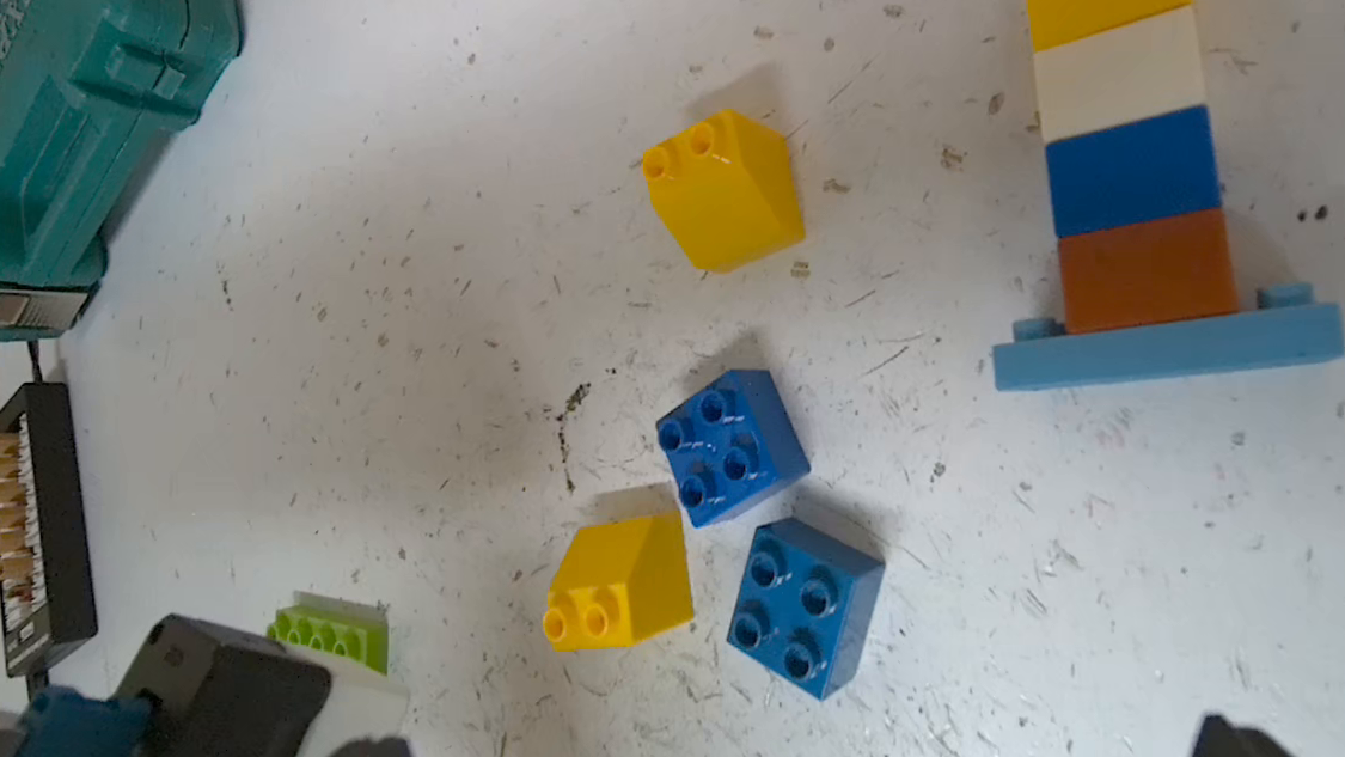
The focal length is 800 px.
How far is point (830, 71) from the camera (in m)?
0.238
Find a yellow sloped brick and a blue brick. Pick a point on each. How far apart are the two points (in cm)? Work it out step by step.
Yellow sloped brick: at (722, 188), depth ≈ 22.1 cm
Blue brick: at (734, 446), depth ≈ 21.9 cm
Gap across the image ≈ 6.6 cm
Depth gap = 22.1 - 21.9 = 0.2 cm
Total distance = √(gap across the image² + depth gap²) = √(6.6² + 0.2²) = 6.6 cm
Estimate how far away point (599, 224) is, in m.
0.277
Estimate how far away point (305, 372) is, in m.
0.356
